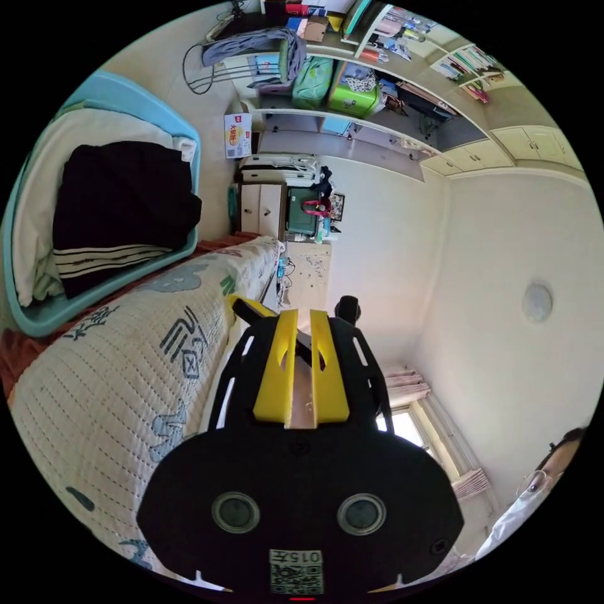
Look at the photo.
Prompt: distance camera point (x=364, y=368)
Response: Point (x=364, y=368) is at a depth of 8 cm.

Prompt: What distance separates point (x=364, y=368) from point (x=151, y=338)?
Response: A straight line from point (x=364, y=368) to point (x=151, y=338) would be 20 cm long.

Prompt: Estimate depth: point (x=151, y=338).
Response: Measured from the camera, point (x=151, y=338) is 15 cm away.

Prompt: Work out how far point (x=350, y=397) is from the camera's viewpoint.
Response: The distance between the camera and point (x=350, y=397) comes out to 7 cm.

